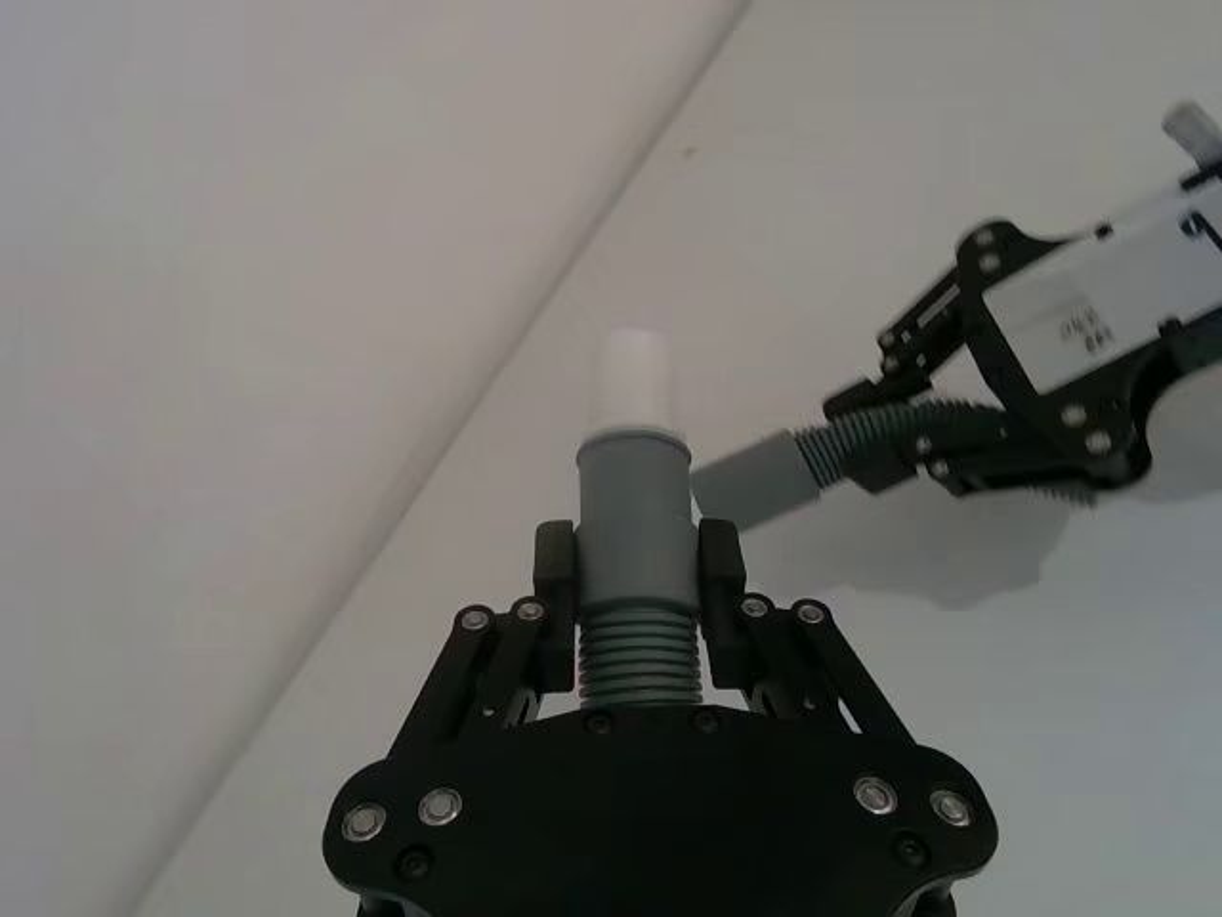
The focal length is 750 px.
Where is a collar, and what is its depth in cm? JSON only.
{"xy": [634, 501], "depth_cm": 15.1}
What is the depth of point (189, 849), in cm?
31.2
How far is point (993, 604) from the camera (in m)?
0.252
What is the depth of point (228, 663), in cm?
34.1
